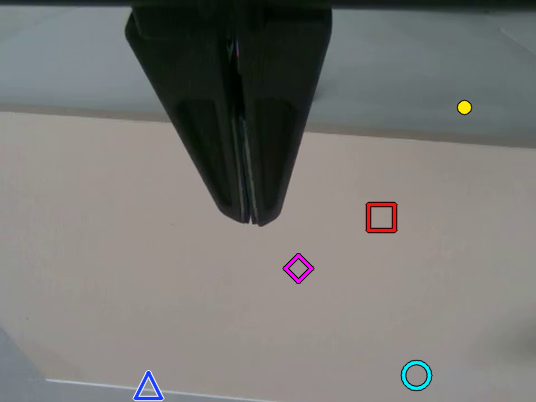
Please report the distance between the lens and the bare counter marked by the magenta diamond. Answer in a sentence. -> The bare counter marked by the magenta diamond appears at a camera distance of 45.0 cm.
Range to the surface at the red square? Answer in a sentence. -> Seen from the camera, the surface at the red square lies at a depth of 38.6 cm.
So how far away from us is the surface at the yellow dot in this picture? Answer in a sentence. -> In camera coordinates, the surface at the yellow dot has a depth of 38.2 cm.
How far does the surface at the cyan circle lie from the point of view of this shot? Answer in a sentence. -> Relative to the camera, the surface at the cyan circle sits at a depth of 59.0 cm.
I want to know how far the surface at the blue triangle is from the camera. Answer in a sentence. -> The estimated depth of the surface at the blue triangle from the camera is 70.8 cm.
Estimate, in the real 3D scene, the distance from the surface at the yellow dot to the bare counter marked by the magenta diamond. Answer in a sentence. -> The surface at the yellow dot and the bare counter marked by the magenta diamond are 26.0 cm apart.
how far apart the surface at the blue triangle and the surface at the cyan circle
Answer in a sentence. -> In the real scene, the surface at the blue triangle and the surface at the cyan circle are separated by 49.3 cm, point to point.
